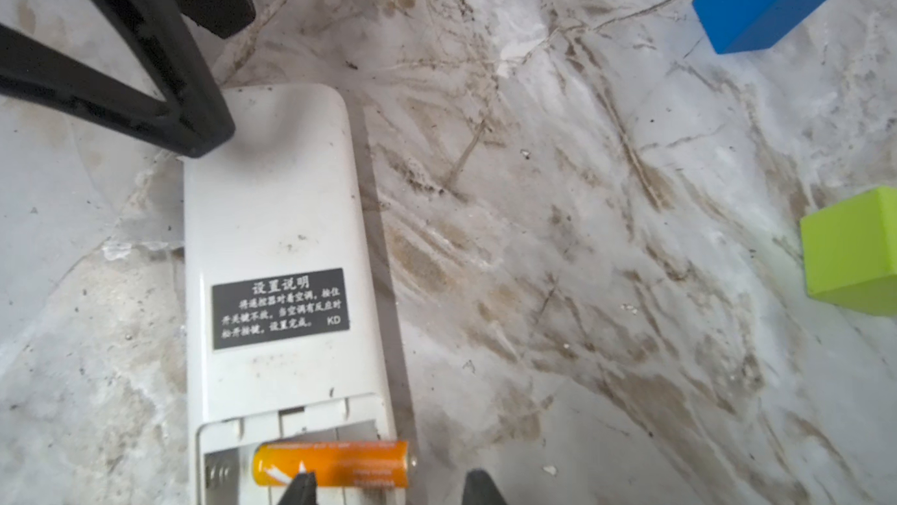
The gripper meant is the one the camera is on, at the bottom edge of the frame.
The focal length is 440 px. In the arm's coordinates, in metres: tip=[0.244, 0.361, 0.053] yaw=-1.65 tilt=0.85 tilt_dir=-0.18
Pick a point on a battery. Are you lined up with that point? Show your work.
Battery: pixel (346, 465)
Going straight down, the gripper lands at: (380, 490)
Gap right in the picture ~ -0.008 m
Gap up in the picture ~ 0.005 m
Picture right, in the arm's axes = (cos(yaw), sin(yaw)) = (cos(-1.65), sin(-1.65)) = (-0.079, -0.997)
Picture up, in the arm's axes = (-sin(yaw), cos(yaw)) = (0.997, -0.079)
Move = gap right * picture right + gap up * picture up = -0.008 * (-0.079, -0.997) + 0.005 * (0.997, -0.079) = (0.006, 0.008) m
Goal = tip + move = (0.244, 0.361) + (0.006, 0.008) = (0.250, 0.369) m
Distance to move = sqrt(0.006**2 + 0.008**2) = 0.010 m
Lined up (within 0.02 m)? 0.010 < 0.02, so yes
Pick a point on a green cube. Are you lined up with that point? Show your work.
Green cube: pixel (887, 245)
Going straight down, the gripper lands at: (380, 490)
Gap right in the picture ~ 0.162 m
Gap up in the picture ~ 0.062 m
Picture right, in the arm's axes = (cos(yaw), sin(yaw)) = (cos(-1.65), sin(-1.65)) = (-0.079, -0.997)
Picture up, in the arm's axes = (-sin(yaw), cos(yaw)) = (0.997, -0.079)
Move = gap right * picture right + gap up * picture up = 0.162 * (-0.079, -0.997) + 0.062 * (0.997, -0.079) = (0.049, -0.166) m
Goal = tip + move = (0.244, 0.361) + (0.049, -0.166) = (0.293, 0.195) m
Distance to move = sqrt(0.049**2 + (-0.166)**2) = 0.173 m
Lined up (within 0.02 m)? 0.173 >= 0.02, so no
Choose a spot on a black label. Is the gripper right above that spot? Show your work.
Black label: pixel (294, 305)
Going straight down, the gripper lands at: (380, 490)
Gap right in the picture ~ -0.023 m
Gap up in the picture ~ 0.043 m
Picture right, in the arm's axes = (cos(yaw), sin(yaw)) = (cos(-1.65), sin(-1.65)) = (-0.079, -0.997)
Picture up, in the arm's axes = (-sin(yaw), cos(yaw)) = (0.997, -0.079)
Move = gap right * picture right + gap up * picture up = -0.023 * (-0.079, -0.997) + 0.043 * (0.997, -0.079) = (0.045, 0.020) m
Goal = tip + move = (0.244, 0.361) + (0.045, 0.020) = (0.289, 0.381) m
Distance to move = sqrt(0.045**2 + 0.020**2) = 0.049 m
Lined up (within 0.02 m)? 0.049 >= 0.02, so no
